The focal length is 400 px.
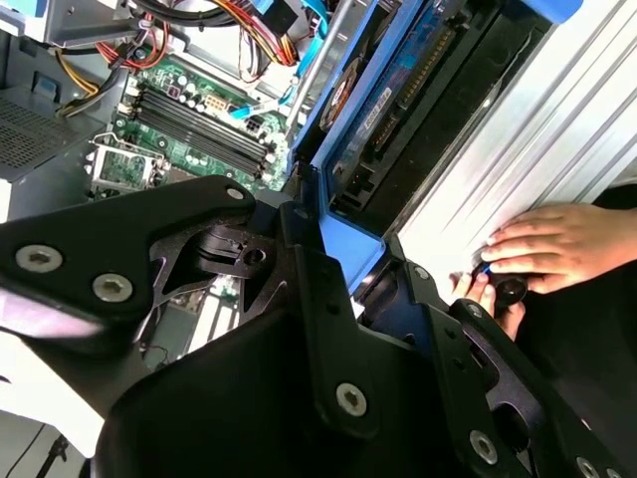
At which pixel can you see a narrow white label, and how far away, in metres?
[375, 109], 0.129 metres

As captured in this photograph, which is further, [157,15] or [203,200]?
[157,15]

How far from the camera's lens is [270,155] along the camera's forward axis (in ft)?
1.301

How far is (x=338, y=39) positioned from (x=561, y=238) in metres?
0.355

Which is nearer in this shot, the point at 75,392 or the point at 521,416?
the point at 75,392

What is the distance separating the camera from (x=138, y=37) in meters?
0.343

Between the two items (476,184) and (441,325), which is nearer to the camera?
(441,325)

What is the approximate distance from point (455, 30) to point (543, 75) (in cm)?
35.4

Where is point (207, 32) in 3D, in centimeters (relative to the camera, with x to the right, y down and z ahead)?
(-10.2, -19.1, 36.6)

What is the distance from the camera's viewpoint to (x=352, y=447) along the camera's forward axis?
0.062m

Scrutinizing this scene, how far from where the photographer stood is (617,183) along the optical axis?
48.1cm

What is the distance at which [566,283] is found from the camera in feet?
1.511

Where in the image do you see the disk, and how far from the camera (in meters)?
(428, 90), 0.118 meters

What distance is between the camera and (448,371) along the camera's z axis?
0.268 ft

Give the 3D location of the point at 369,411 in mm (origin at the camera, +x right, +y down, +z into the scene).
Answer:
(9, 29, 65)

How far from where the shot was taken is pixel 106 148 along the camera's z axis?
388 mm

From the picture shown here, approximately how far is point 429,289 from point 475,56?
69 millimetres

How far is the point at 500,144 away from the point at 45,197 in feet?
1.480

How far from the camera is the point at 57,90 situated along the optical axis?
38.8 centimetres
